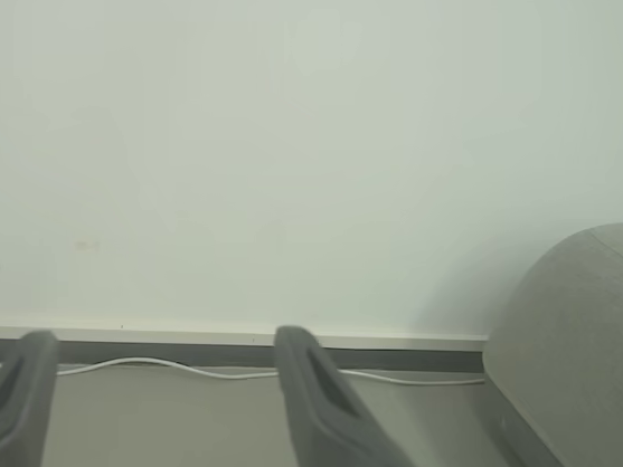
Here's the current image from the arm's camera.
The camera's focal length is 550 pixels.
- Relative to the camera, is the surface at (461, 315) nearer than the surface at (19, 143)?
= No.
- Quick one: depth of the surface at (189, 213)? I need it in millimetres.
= 761
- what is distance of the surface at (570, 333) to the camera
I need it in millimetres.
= 698
